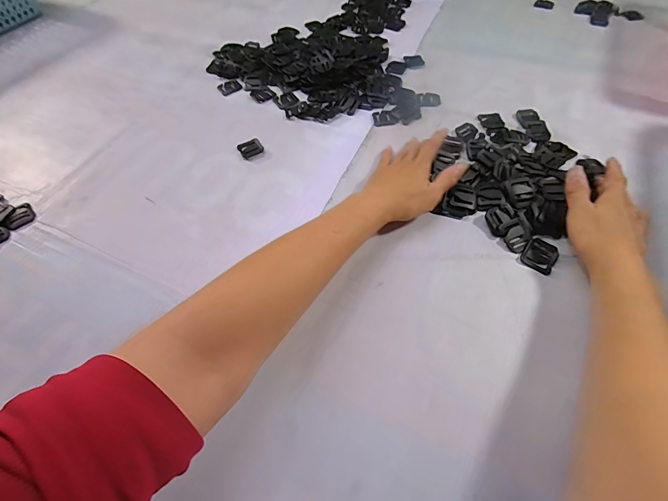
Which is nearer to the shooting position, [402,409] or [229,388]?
[229,388]

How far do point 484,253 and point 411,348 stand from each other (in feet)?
0.438

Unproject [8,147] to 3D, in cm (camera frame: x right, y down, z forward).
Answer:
(-45.3, -14.4, 47.6)

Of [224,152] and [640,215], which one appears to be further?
[224,152]

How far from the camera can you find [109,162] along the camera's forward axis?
1.525ft

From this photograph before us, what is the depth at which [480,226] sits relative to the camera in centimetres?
38.2

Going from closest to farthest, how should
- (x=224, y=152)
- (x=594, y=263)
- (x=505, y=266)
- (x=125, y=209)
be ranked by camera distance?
1. (x=594, y=263)
2. (x=505, y=266)
3. (x=125, y=209)
4. (x=224, y=152)

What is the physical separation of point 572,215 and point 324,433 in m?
0.305

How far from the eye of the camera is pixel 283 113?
0.506 m

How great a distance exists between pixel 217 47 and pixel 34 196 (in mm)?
381

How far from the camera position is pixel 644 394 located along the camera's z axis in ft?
0.678

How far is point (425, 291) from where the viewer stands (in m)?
0.340

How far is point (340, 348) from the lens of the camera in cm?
30.7

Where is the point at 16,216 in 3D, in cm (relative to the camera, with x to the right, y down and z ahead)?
(-36.8, -3.9, 39.6)

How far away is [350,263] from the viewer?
35.3 centimetres

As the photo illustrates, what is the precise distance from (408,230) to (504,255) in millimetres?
102

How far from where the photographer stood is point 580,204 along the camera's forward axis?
332 mm

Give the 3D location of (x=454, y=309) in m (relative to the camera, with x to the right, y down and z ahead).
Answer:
(0.115, 0.057, 0.327)

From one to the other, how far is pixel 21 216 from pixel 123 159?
0.134 meters

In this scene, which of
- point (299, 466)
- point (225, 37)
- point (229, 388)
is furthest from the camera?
point (225, 37)

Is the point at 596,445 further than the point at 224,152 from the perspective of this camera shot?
No

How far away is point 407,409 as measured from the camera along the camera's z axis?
278mm

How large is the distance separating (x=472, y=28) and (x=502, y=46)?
0.251 ft
